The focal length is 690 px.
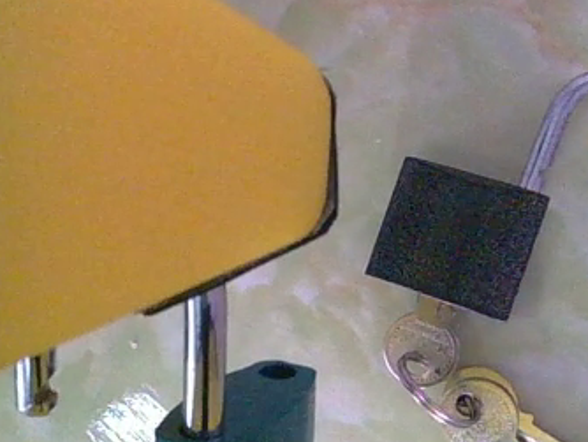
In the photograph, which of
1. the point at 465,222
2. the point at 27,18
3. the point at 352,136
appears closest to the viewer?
the point at 27,18

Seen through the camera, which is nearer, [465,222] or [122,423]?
[465,222]

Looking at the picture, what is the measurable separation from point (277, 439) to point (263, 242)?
0.030 metres

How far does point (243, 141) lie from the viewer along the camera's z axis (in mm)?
54

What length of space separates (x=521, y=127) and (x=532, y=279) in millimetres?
34

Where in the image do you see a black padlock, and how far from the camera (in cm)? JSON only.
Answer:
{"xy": [465, 240], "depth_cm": 14.7}

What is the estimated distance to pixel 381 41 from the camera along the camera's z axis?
0.564 ft

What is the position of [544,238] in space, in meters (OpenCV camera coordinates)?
(0.055, 0.004, 0.154)

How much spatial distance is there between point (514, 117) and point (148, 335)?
0.107 meters

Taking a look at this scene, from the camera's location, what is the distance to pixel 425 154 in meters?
0.165

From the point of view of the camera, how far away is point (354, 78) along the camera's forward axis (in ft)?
0.567

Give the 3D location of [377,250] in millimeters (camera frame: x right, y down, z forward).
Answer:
(18, 7, 153)

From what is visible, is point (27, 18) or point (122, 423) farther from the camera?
point (122, 423)

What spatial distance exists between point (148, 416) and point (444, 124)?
106 mm

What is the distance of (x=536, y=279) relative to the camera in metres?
0.153

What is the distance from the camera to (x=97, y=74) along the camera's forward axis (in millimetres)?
44

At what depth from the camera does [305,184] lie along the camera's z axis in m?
0.060

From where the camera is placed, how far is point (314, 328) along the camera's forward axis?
16.7 cm
